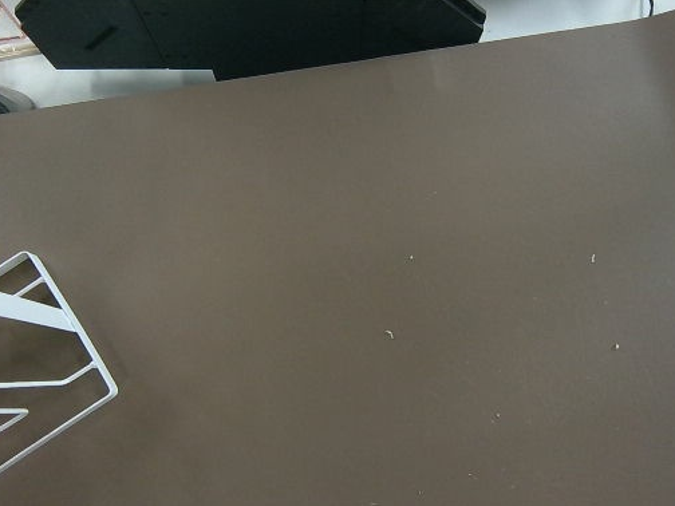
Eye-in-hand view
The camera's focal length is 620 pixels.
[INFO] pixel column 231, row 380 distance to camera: 47.6 centimeters
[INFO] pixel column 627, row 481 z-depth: 46.4 centimeters
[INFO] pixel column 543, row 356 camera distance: 48.2 centimeters
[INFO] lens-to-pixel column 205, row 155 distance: 51.3 centimeters
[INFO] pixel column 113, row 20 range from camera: 52.1 centimeters
